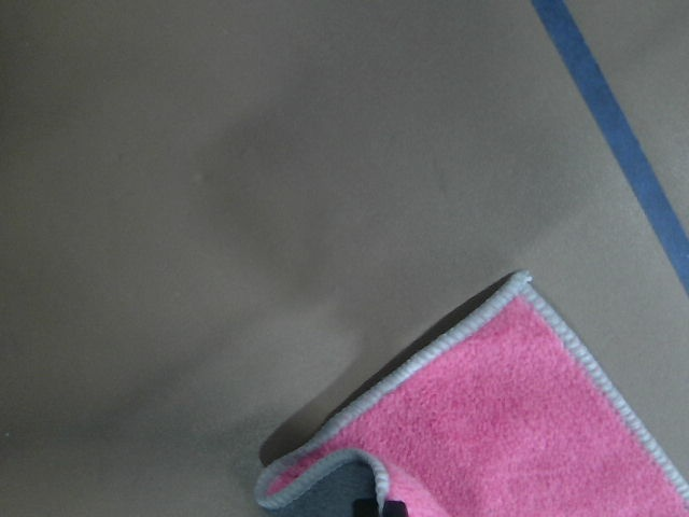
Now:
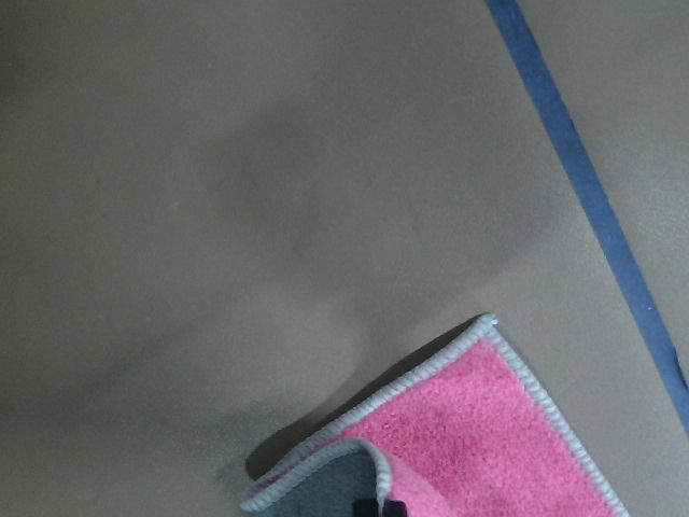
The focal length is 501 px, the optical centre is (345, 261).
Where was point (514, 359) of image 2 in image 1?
[551, 315]
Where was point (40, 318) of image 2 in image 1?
[69, 299]
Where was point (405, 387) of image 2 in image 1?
[440, 350]
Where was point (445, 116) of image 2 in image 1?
[467, 68]
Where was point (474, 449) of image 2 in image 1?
[514, 411]
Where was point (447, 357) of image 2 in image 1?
[482, 316]
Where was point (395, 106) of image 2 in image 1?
[415, 60]
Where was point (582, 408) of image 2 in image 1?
[625, 364]
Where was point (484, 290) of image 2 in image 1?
[517, 246]
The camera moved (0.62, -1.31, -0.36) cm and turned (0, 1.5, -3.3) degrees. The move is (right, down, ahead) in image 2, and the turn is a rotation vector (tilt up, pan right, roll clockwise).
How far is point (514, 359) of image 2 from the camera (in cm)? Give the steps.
In image 1: (551, 315)
Lens distortion: small
Corrected for the turn = (551, 315) rotated by (0, -1.5, 3.3) degrees = (532, 326)
Disparity in y = 326 - 359 = -33 px
Pixels from centre = 326 - 261 = 65 px
Depth = (focal length · move down - pixels from centre · move ahead) / disparity = (501 · (-1.31) - 65 · (-0.36)) / (-33) = (-656.31 - (-23.4)) / (-33) = -632.91 / (-33) = 19.2 cm
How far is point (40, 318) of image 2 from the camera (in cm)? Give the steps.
In image 1: (69, 299)
Lens distortion: small
Corrected for the turn = (69, 299) rotated by (0, -1.5, 3.3) degrees = (50, 283)
Disparity in y = 283 - 318 = -35 px
Pixels from centre = 283 - 261 = 22 px
Depth = (focal length · move down - pixels from centre · move ahead) / disparity = (501 · (-1.31) - 22 · (-0.36)) / (-35) = (-656.31 - (-7.92)) / (-35) = -648.39 / (-35) = 18.5 cm
